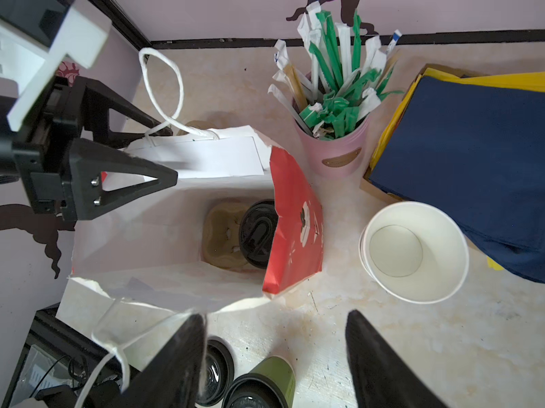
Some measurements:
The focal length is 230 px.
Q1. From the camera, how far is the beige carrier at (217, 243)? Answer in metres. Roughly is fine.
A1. Approximately 0.42 m.

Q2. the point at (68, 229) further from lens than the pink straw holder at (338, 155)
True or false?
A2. true

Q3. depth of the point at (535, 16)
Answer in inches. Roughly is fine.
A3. That's 15 in.

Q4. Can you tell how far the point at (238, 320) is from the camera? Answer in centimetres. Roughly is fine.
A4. I'd estimate 43 cm.

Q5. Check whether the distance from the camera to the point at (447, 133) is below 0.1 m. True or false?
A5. false

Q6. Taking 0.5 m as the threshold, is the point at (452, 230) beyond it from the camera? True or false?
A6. false

